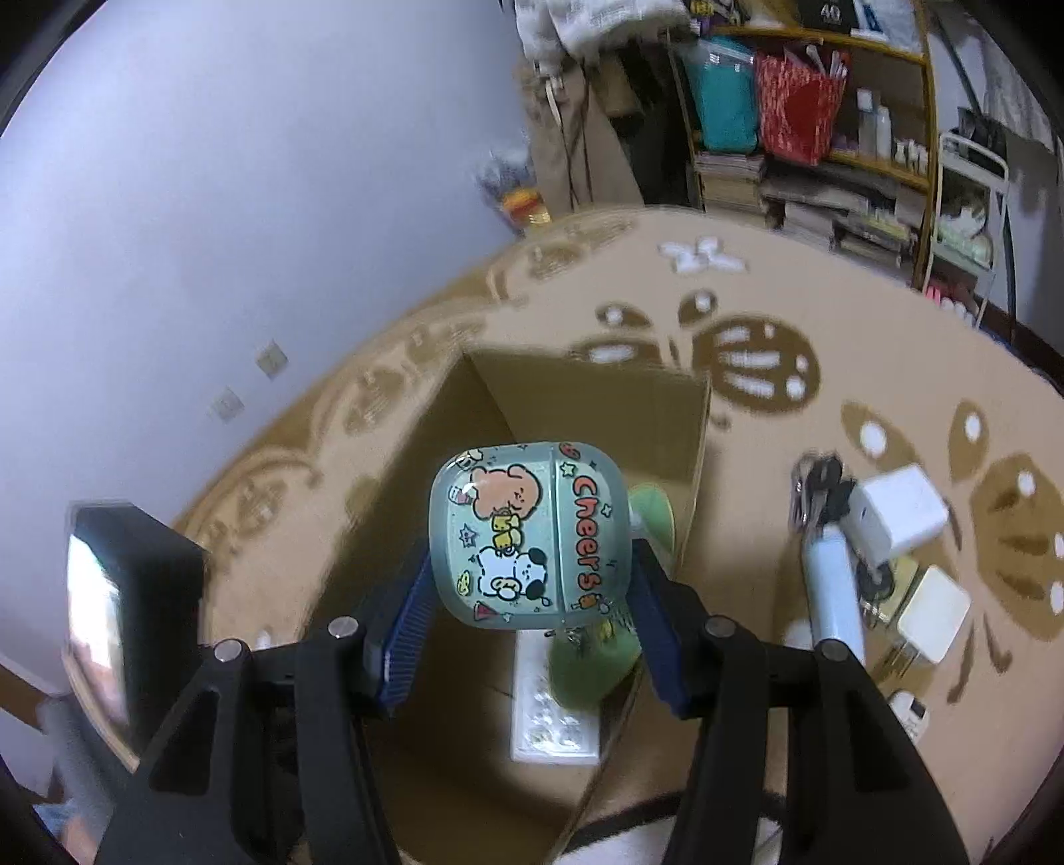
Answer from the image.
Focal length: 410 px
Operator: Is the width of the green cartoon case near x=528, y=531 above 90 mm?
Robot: Nope
